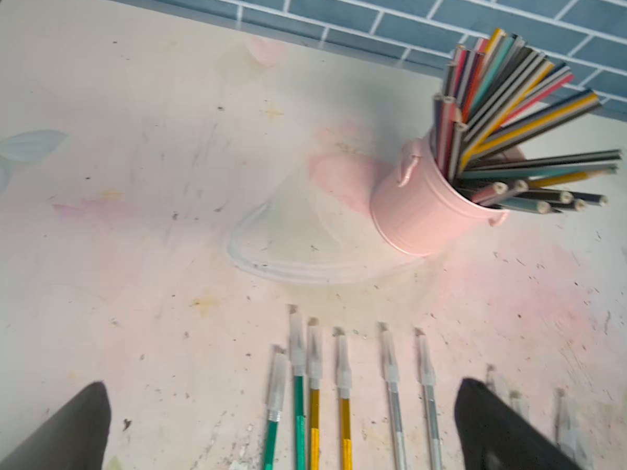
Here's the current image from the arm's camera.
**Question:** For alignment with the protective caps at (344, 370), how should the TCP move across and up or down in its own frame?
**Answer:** right 0.054 metres, then down 0.182 metres

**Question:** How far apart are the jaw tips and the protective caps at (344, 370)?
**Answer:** 0.236 metres

